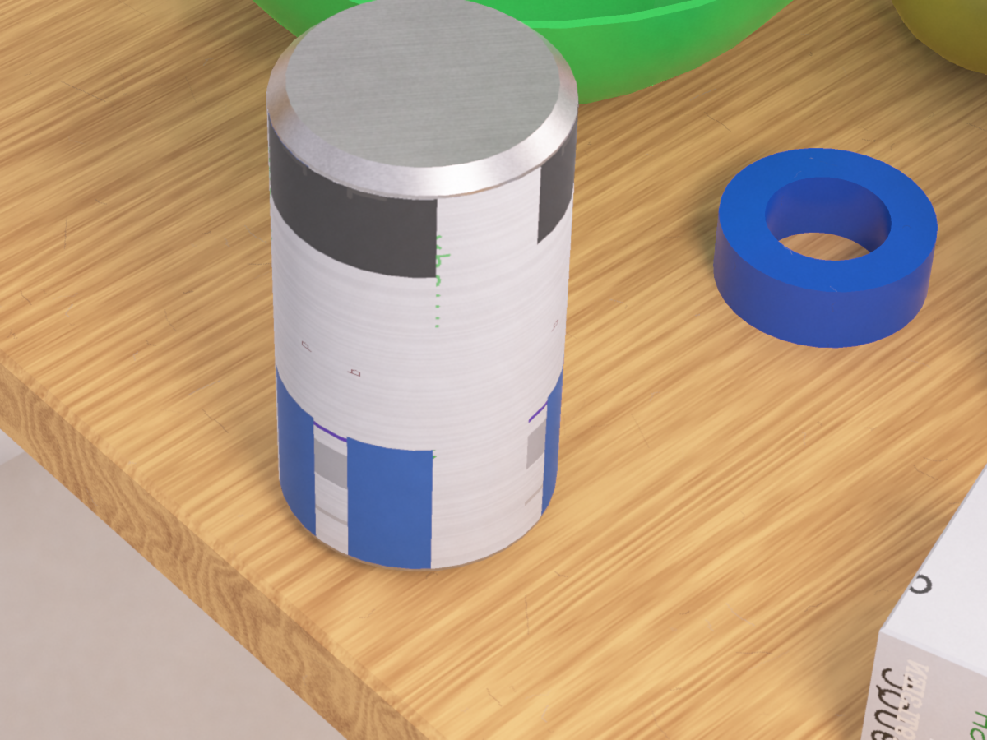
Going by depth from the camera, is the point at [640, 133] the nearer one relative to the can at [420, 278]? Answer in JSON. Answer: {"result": false}
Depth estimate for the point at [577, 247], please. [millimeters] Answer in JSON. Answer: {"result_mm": 798}
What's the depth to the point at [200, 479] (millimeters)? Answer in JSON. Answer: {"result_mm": 735}
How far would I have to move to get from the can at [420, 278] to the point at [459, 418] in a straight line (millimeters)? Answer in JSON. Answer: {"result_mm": 43}
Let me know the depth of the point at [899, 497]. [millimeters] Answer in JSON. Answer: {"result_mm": 737}
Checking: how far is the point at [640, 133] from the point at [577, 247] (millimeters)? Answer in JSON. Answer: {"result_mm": 50}
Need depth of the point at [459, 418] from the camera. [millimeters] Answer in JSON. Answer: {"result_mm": 678}
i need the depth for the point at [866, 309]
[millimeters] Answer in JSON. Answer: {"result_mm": 766}
